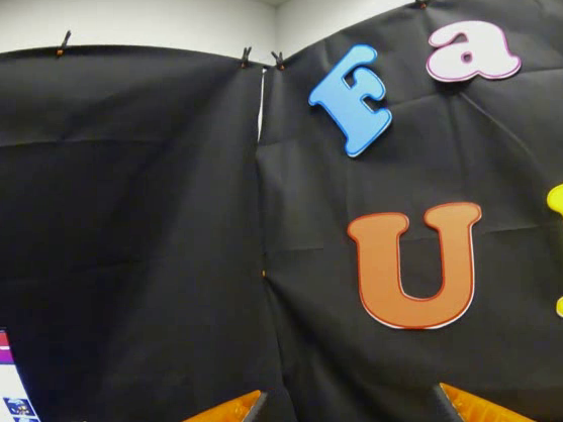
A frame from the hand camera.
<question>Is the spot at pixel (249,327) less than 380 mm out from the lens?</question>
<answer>No.</answer>
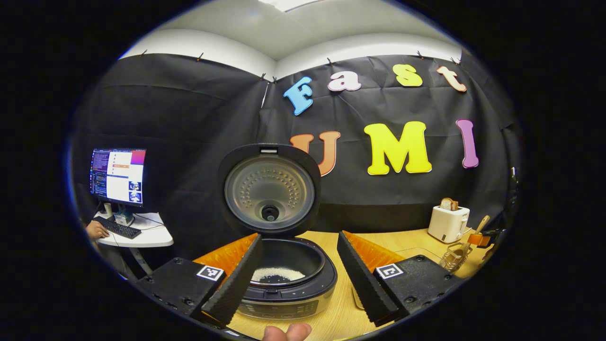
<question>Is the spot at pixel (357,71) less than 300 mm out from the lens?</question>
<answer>No.</answer>
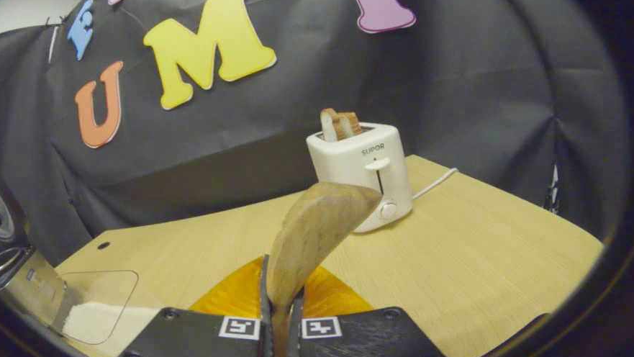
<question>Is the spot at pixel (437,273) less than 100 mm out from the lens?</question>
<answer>No.</answer>
